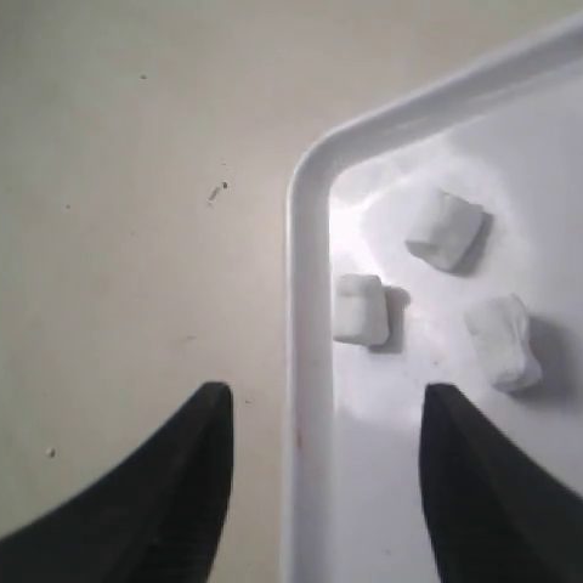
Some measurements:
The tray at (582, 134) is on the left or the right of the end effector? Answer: right
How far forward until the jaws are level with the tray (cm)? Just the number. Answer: 10.2
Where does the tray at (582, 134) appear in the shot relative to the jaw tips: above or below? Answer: above
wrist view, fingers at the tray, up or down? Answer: up
